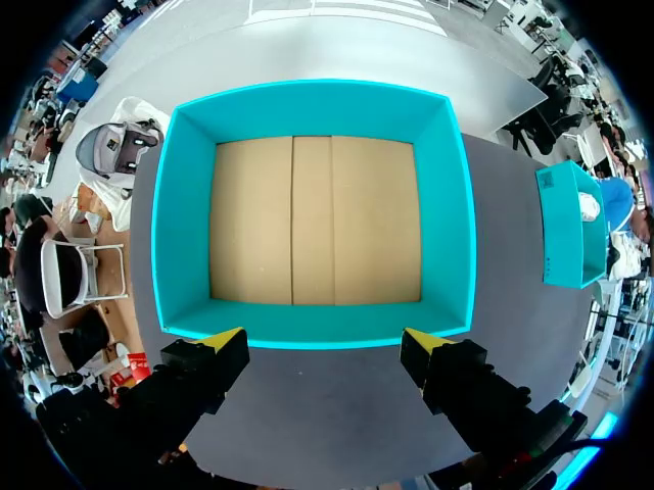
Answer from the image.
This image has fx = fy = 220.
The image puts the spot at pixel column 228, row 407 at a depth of 338 mm.
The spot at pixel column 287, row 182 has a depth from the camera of 330 mm.
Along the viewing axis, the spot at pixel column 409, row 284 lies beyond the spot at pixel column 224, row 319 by 83 mm.
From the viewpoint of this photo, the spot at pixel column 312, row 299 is 331 mm away.
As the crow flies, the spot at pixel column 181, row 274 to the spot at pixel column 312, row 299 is 200 mm.
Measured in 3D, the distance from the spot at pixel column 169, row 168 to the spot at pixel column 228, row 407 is 461 mm.
